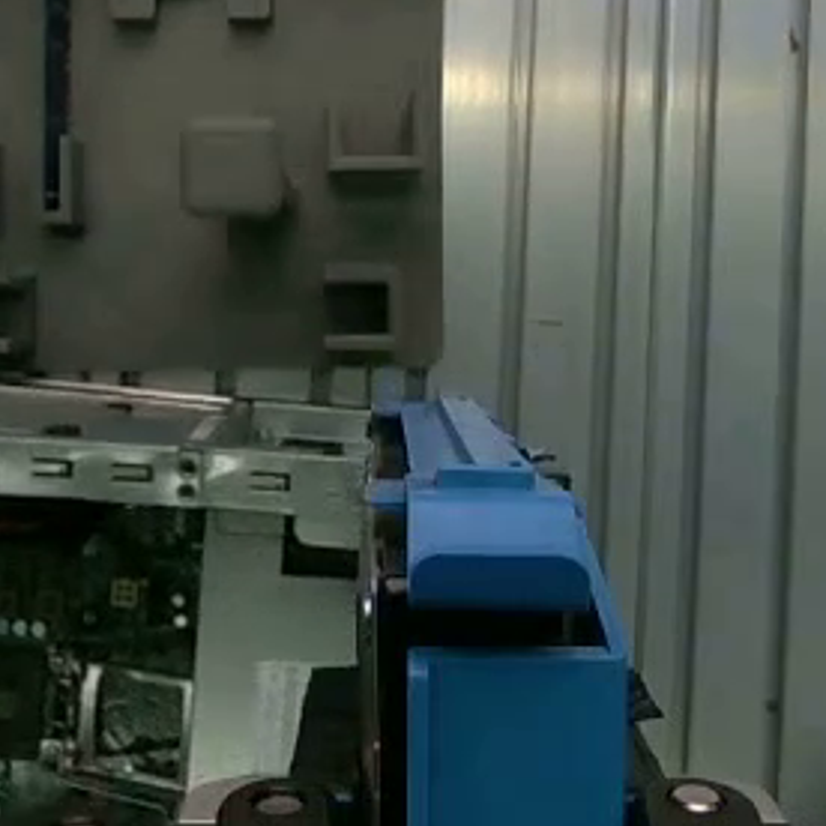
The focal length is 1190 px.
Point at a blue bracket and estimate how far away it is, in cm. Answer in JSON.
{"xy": [519, 728], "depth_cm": 11.1}
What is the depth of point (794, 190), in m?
0.516
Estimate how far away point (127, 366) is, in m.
0.493
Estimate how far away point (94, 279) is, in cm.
49.2
